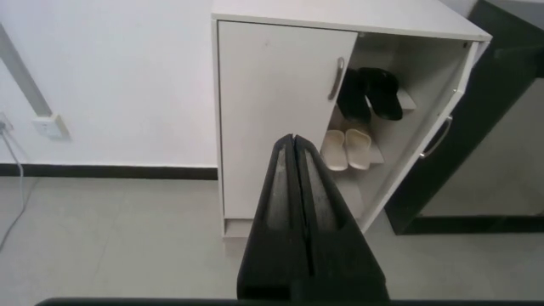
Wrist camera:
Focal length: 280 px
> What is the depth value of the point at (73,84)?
93.9 cm
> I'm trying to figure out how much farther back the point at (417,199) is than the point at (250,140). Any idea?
35.5 cm
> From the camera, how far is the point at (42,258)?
101.2 cm
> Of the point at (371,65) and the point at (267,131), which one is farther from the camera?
the point at (371,65)
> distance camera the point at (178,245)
109.4 cm
